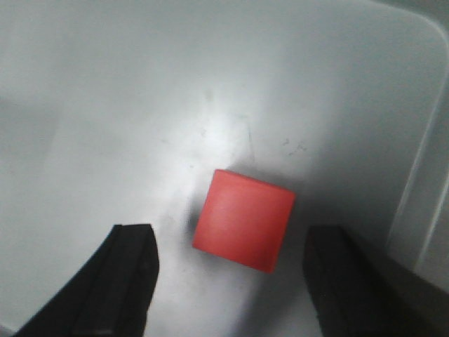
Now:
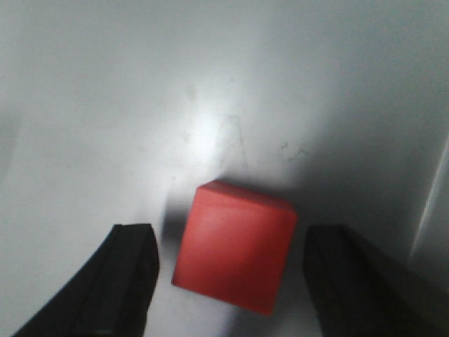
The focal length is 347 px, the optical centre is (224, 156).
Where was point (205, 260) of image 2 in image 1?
[221, 229]
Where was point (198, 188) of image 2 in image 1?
[216, 171]
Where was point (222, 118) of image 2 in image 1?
[234, 117]
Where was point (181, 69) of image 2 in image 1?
[200, 75]
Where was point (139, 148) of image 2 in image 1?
[162, 140]
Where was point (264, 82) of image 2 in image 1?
[271, 88]
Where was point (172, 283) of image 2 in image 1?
[193, 246]
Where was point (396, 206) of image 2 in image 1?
[378, 195]
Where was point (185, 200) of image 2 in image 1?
[201, 185]
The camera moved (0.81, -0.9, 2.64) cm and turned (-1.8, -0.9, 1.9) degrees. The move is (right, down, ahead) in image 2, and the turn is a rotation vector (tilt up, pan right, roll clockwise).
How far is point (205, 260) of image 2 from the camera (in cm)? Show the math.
In image 1: (221, 229)
Lens distortion: small
Without the rotation = (221, 229) rotated by (1.8, 0.9, -1.9) degrees = (229, 218)
Parallax in y = 218 - 260 = -42 px
Pixels from centre = 218 - 156 = 62 px
Depth = (focal length * move down - pixels from centre * move ahead) / parallax = (347 * (-0.9) - 62 * 2.64) / (-42) = (-312.3 - 163.68) / (-42) = -475.98 / (-42) = 11.3 cm
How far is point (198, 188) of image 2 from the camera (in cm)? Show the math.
In image 1: (216, 171)
Lens distortion: small
Without the rotation = (216, 171) rotated by (1.8, 0.9, -1.9) degrees = (222, 160)
Parallax in y = 160 - 188 = -28 px
Pixels from centre = 160 - 156 = 4 px
Depth = (focal length * move down - pixels from centre * move ahead) / parallax = (347 * (-0.9) - 4 * 2.64) / (-28) = (-312.3 - 10.56) / (-28) = -322.86 / (-28) = 11.5 cm
